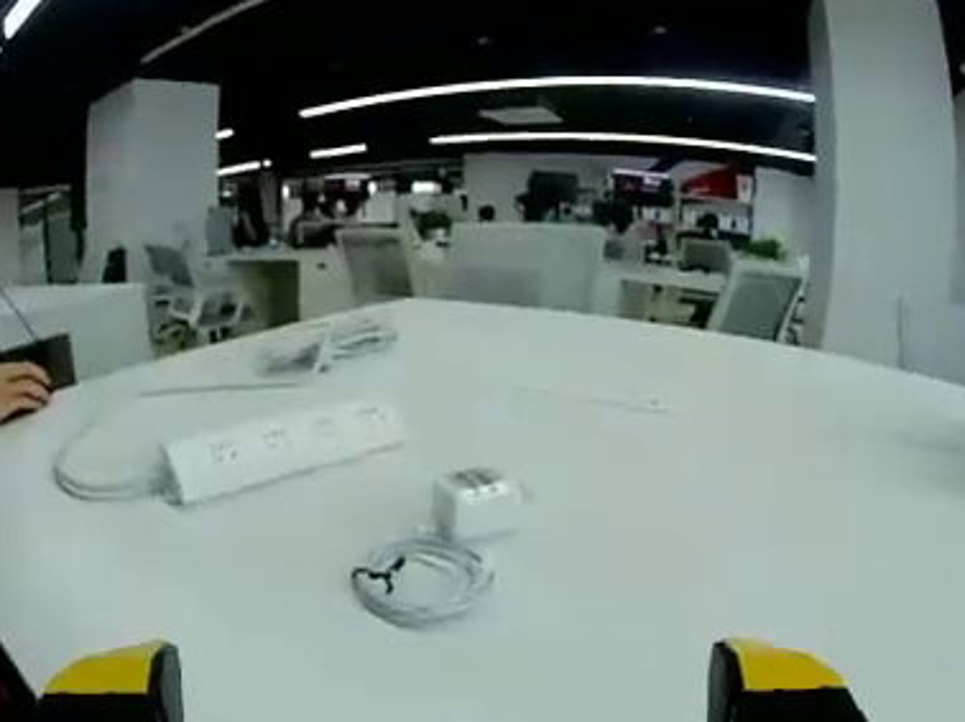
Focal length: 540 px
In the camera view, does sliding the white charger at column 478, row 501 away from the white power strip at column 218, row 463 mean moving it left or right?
right
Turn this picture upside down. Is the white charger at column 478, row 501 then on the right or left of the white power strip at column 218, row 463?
left
